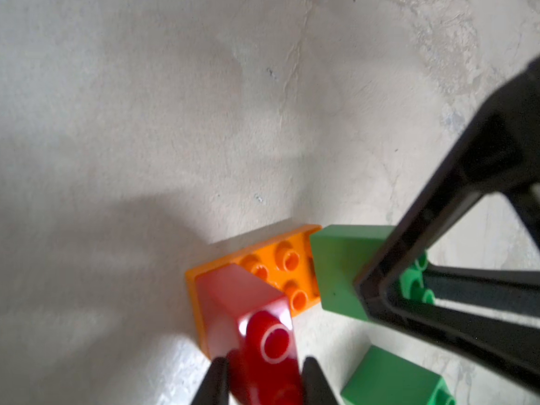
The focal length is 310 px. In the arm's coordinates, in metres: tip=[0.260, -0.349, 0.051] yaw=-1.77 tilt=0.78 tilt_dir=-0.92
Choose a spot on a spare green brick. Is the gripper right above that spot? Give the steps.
Spare green brick: pixel (397, 401)
Where the gripper would land: (268, 374)
Gap right in the picture ≈ 0.071 m
Gap up in the picture ≈ -0.029 m
Picture right, in the arm's axes = (cos(yaw), sin(yaw)) = (cos(-1.77), sin(-1.77)) = (-0.198, -0.980)
Picture up, in the arm's axes = (-sin(yaw), cos(yaw)) = (0.980, -0.198)
Move = gap right × picture right + gap up × picture up = 0.071 × (-0.198, -0.980) + (-0.029) × (0.980, -0.198) = (-0.042, -0.064) m
Target = tip + move = (0.260, -0.349) + (-0.042, -0.064) = (0.218, -0.413) m
Length of the move = √((-0.042)² + (-0.064)²) = 0.077 m
Lined up (within 0.02 m)? 0.077 ≥ 0.02, so no
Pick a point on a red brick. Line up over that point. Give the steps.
Red brick: pixel (247, 312)
Where the gripper would land: (268, 374)
Gap right in the picture ≈ -0.012 m
Gap up in the picture ≈ 0.021 m
Picture right, in the arm's axes = (cos(yaw), sin(yaw)) = (cos(-1.77), sin(-1.77)) = (-0.198, -0.980)
Picture up, in the arm's axes = (-sin(yaw), cos(yaw)) = (0.980, -0.198)
Move = gap right × picture right + gap up × picture up = -0.012 × (-0.198, -0.980) + 0.021 × (0.980, -0.198) = (0.023, 0.008) m
Target = tip + move = (0.260, -0.349) + (0.023, 0.008) = (0.283, -0.341) m
Length of the move = √(0.023² + 0.008²) = 0.024 m
Lined up before the move (within 0.02 m)? 0.024 ≥ 0.02, so no
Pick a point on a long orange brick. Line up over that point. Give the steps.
Long orange brick: pixel (283, 259)
Where the gripper would land: (268, 374)
Gap right in the picture ≈ 0.022 m
Gap up in the picture ≈ 0.030 m
Picture right, in the arm's axes = (cos(yaw), sin(yaw)) = (cos(-1.77), sin(-1.77)) = (-0.198, -0.980)
Picture up, in the arm's axes = (-sin(yaw), cos(yaw)) = (0.980, -0.198)
Move = gap right × picture right + gap up × picture up = 0.022 × (-0.198, -0.980) + 0.030 × (0.980, -0.198) = (0.025, -0.028) m
Target = tip + move = (0.260, -0.349) + (0.025, -0.028) = (0.285, -0.377) m
Length of the move = √(0.025² + (-0.028)²) = 0.038 m
Lined up before the move (within 0.02 m)? 0.038 ≥ 0.02, so no
